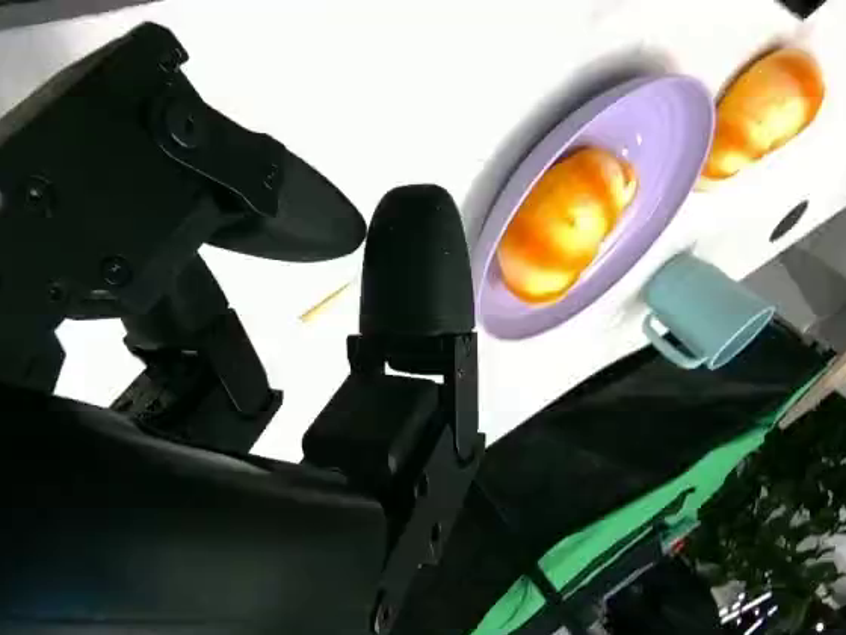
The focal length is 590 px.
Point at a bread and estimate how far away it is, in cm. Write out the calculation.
Position in the image: (570, 221)
Opposite edges: (515, 296), (611, 153)
Apparent span = √((611 − 515)² + (296 − 153)²) = 172 px
True span ≈ 9.8 cm
Distance = focal length × true span ÷ apparent span = 590 × 9.8 ÷ 172 = 33.6 cm
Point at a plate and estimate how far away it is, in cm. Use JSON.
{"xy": [657, 150], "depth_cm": 38.0}
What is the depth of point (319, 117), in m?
0.236
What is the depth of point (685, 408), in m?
1.039
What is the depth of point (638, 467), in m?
0.986
